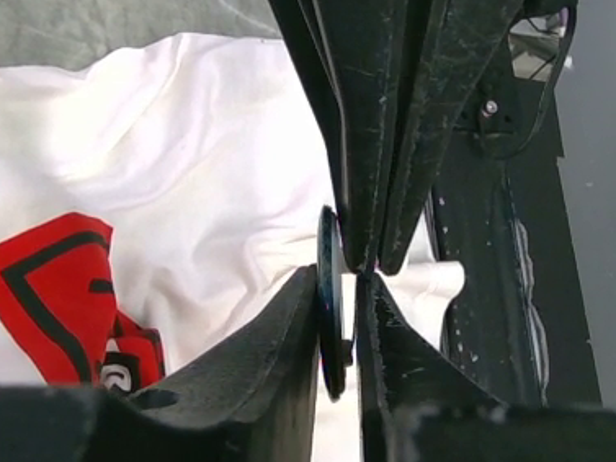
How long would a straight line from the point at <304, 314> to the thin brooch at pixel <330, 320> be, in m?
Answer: 0.01 m.
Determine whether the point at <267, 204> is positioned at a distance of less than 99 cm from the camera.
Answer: Yep.
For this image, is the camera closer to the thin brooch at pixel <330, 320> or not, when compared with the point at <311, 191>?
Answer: Yep.
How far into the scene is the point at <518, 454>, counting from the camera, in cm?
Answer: 3 cm.
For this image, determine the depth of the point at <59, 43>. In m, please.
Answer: 0.39 m.
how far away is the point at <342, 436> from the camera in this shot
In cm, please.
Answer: 39 cm.
